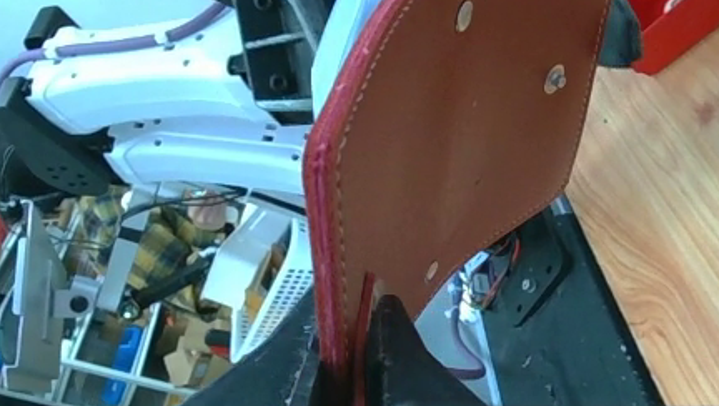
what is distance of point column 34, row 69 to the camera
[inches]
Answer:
Relative to the camera, point column 34, row 69 sits at a depth of 19.6 in.
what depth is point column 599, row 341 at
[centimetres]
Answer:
In this image, the depth of point column 599, row 341 is roughly 43.4 cm.
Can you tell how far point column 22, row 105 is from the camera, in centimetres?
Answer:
The distance from the camera to point column 22, row 105 is 49.7 cm.
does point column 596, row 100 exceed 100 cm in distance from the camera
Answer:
No
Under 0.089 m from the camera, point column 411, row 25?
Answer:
No
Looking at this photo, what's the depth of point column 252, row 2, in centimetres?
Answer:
Point column 252, row 2 has a depth from the camera of 26.4 cm.
